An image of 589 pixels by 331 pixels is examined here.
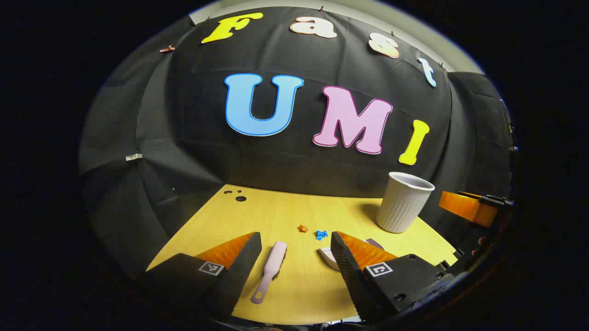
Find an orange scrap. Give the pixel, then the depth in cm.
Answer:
(302, 228), 52.0 cm

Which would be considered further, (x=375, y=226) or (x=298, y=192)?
(x=298, y=192)

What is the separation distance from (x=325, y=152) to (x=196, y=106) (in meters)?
0.69

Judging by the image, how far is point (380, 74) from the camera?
47.7cm

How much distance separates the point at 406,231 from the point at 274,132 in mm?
834

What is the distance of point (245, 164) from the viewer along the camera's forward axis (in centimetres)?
69.3

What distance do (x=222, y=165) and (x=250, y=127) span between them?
271 mm

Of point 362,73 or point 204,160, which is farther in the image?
point 204,160

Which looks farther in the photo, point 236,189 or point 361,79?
point 236,189

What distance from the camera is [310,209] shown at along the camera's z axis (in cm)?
68.1

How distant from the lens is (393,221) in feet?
1.60

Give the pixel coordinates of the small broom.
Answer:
(271, 269)

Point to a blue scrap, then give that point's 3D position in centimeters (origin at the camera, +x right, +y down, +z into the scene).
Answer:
(321, 235), at (10.0, 27.9, 48.4)

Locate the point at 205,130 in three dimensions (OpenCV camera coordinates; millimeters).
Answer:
(-430, -207, 600)

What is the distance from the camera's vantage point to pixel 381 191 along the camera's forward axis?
0.79 meters

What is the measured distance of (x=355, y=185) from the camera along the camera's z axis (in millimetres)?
758

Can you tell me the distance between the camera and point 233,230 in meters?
0.45

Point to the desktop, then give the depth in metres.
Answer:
[285,216], 0.606 metres

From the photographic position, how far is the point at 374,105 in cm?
55.1

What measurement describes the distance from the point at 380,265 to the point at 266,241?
17.99 inches

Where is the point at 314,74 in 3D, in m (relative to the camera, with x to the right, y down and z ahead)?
(0.084, -0.447, 0.498)
